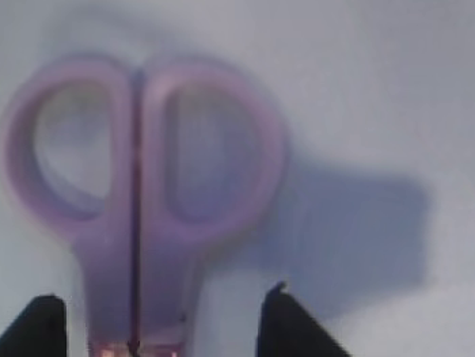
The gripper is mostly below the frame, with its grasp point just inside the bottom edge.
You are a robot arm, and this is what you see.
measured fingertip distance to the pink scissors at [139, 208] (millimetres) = 25
